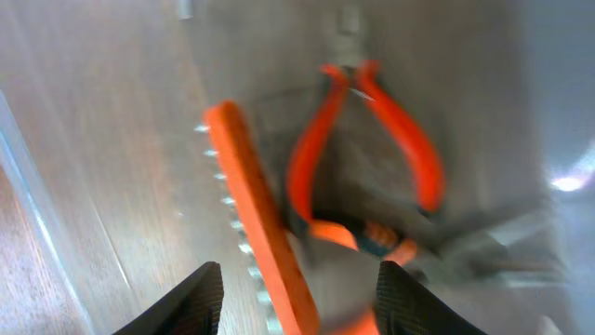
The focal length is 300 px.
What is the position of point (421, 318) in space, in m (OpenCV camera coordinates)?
(0.026, 0.032, 0.062)

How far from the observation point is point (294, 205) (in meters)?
0.153

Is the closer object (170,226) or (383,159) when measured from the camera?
(383,159)

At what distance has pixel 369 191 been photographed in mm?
165

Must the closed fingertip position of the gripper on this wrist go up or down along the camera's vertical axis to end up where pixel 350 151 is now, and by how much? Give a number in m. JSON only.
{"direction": "up", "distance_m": 0.043}

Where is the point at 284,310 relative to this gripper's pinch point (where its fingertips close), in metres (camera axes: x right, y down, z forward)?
(-0.004, 0.034, 0.048)

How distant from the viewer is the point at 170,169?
18.1 centimetres

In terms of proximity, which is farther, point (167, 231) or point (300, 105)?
point (167, 231)

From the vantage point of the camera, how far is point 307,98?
161 millimetres

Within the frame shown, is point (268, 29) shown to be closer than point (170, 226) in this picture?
Yes

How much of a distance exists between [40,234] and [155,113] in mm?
125

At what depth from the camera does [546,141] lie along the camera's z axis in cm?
14.8

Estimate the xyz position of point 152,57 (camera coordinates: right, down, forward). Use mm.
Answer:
(-80, -62, 169)

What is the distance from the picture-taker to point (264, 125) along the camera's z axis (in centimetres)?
16.7

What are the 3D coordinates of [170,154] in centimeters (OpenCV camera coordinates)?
(-7.4, -0.7, 17.9)

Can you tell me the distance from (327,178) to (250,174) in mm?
46

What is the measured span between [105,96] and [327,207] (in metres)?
0.146

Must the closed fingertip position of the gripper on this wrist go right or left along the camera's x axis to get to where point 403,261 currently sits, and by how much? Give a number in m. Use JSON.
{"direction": "right", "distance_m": 0.057}

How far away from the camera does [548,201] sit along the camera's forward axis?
0.501 ft

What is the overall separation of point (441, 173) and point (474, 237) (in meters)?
0.041

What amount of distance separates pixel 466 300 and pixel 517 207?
0.059 meters

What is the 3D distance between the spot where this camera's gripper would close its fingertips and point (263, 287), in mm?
102

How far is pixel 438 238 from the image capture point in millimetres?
165

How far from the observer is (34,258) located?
210mm

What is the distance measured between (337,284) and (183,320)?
0.128 meters
